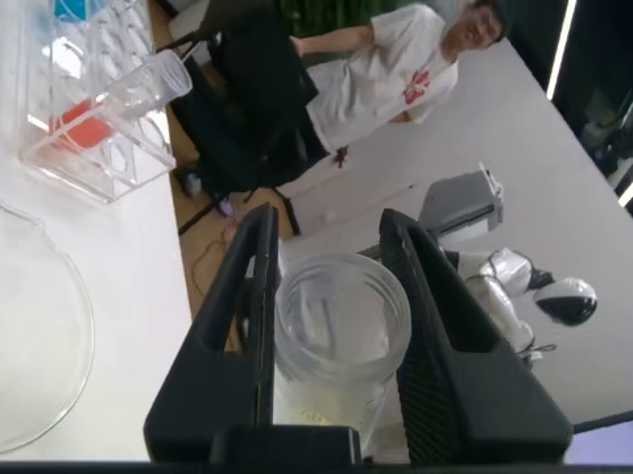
[request] Which of the surface at 479,270 and the surface at 536,224 is at the greater distance from the camera? Tell me briefly.
[reply] The surface at 536,224, I'd say.
[request] How far do you reckon the surface at 479,270 is from the surface at 42,75? Roughly is fine. Tell me briefly.
[reply] My estimate is 5 ft.
[request] Compute the depth of the surface at 624,260 in camera coordinates. Roughly is fine. Tell me briefly.
[reply] I'd say 9 ft.
